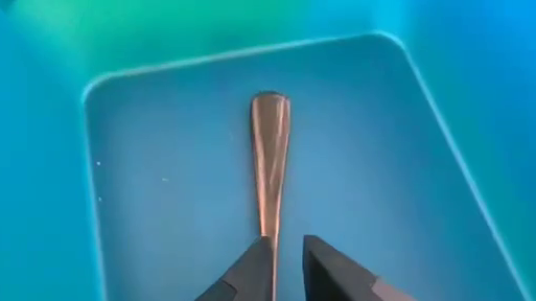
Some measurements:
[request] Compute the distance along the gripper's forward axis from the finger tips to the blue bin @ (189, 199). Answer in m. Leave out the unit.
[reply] 0.040
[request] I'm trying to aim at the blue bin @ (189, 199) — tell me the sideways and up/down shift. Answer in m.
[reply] 0.040 to the left / 0.001 up
